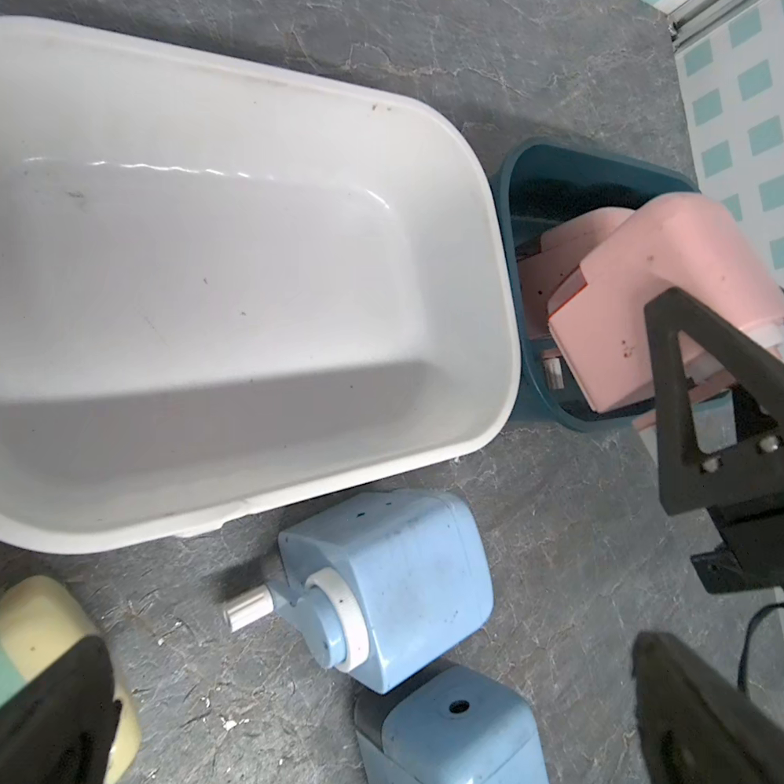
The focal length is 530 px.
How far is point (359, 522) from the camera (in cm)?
22.2
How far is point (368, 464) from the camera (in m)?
0.22
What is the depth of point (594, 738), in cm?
34.9
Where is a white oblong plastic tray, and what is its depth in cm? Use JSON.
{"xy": [200, 328], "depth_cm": 24.9}
